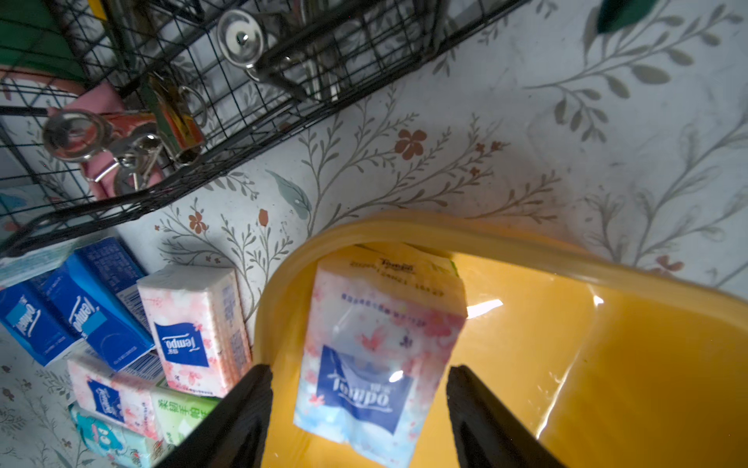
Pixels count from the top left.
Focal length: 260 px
how far do my fingers have to go to hit the green packet, each way
Left by 12.5 centimeters / down by 9.8 centimeters / forward by 4.6 centimeters
Let me know the depth of the shallow yellow plastic storage box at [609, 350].
Around 12.8 centimeters
Operator question: is the shallow yellow plastic storage box to the gripper's left in this view?
No
